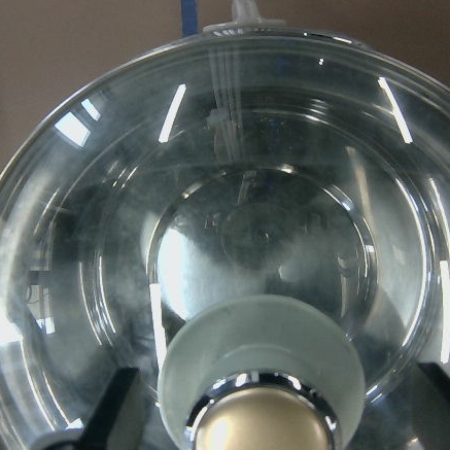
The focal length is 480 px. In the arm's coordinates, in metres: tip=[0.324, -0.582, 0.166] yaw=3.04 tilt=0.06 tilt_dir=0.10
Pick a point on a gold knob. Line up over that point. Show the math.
Gold knob: pixel (258, 418)
Where the gripper would land: (273, 378)
Gap right in the image: about -0.004 m
Gap up in the image: about 0.005 m (measured in the arm's xy plane; from this camera angle, the point appears below the landing spot)
Image right, in the arm's axes = (cos(yaw), sin(yaw)) = (cos(3.04), sin(3.04)) = (-0.995, 0.101)
Image up, in the arm's axes = (-sin(yaw), cos(yaw)) = (-0.101, -0.995)
Move = gap right * image right + gap up * image up = -0.004 * (-0.995, 0.101) + 0.005 * (-0.101, -0.995) = (0.003, -0.005) m
Goal = tip + move = (0.324, -0.582) + (0.003, -0.005) = (0.327, -0.587) m
Distance to move = sqrt(0.003^2 + (-0.005)^2) = 0.006 m
Lined up to begin with (within 0.02 m)? 0.006 < 0.02, so yes
